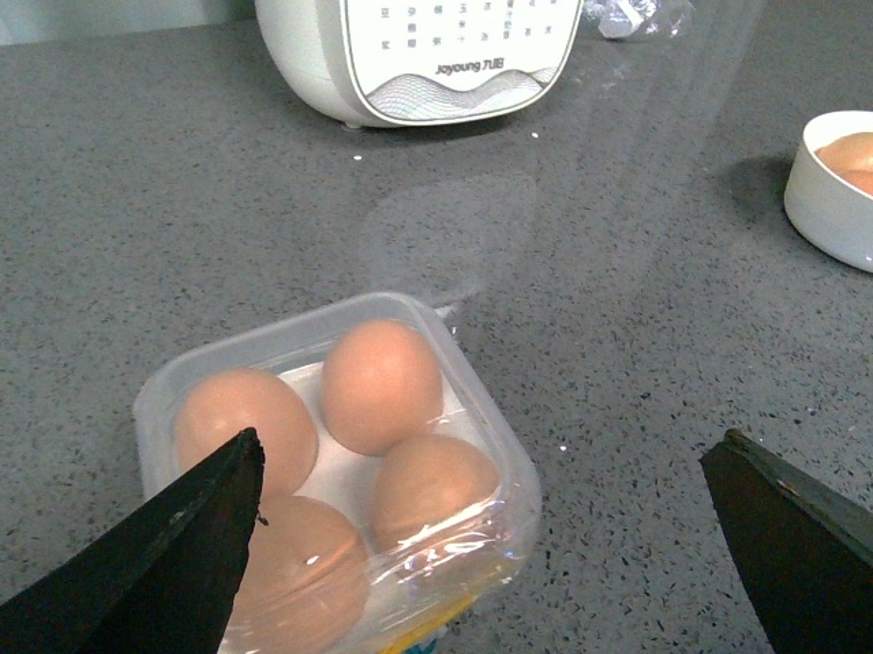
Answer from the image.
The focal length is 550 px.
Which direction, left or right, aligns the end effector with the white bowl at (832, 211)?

Going by the photo, right.

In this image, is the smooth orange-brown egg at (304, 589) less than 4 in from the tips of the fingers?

yep

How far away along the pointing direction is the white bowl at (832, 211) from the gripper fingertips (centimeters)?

About 20.8 cm along the axis.

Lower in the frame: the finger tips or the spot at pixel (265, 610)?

In the frame, the spot at pixel (265, 610) appears lower than the finger tips.

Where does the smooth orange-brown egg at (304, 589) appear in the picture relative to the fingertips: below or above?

In the picture, the smooth orange-brown egg at (304, 589) is below the fingertips.

